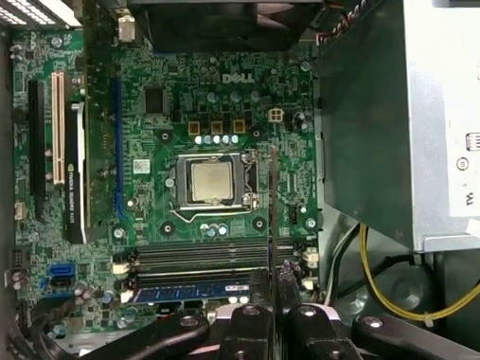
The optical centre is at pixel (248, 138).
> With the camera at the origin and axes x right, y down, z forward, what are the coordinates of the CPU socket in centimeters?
(-2.7, 3.7, 30.4)
